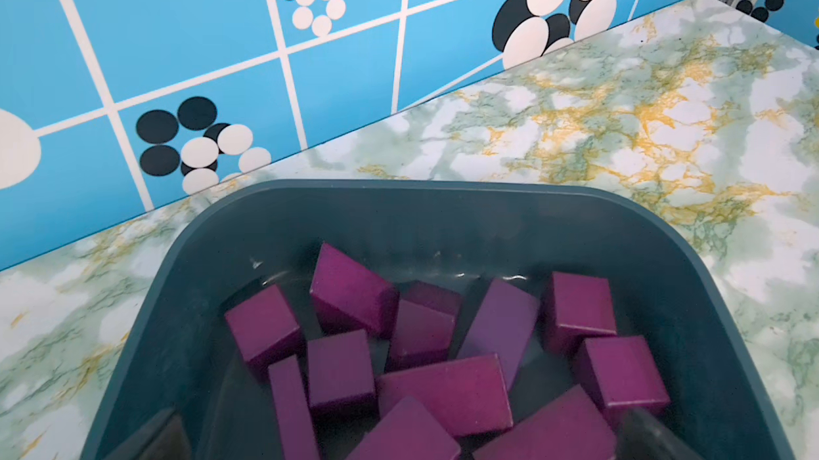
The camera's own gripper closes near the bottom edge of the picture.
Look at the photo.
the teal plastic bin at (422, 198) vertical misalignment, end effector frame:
22 mm down
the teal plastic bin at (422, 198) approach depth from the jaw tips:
138 mm
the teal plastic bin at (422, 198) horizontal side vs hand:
right
